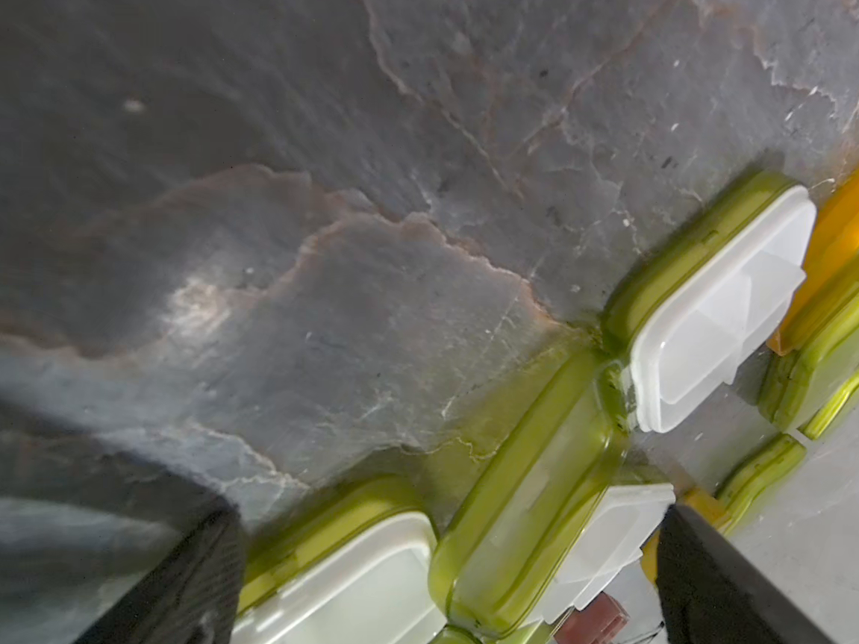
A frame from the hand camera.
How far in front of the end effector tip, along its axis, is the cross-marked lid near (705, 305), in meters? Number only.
0.045
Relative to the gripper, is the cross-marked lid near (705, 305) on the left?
nope
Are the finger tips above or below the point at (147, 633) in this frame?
above
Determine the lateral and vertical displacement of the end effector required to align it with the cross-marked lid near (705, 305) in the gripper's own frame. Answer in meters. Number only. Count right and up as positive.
0.065, 0.022
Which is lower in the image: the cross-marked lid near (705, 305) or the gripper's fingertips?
the gripper's fingertips
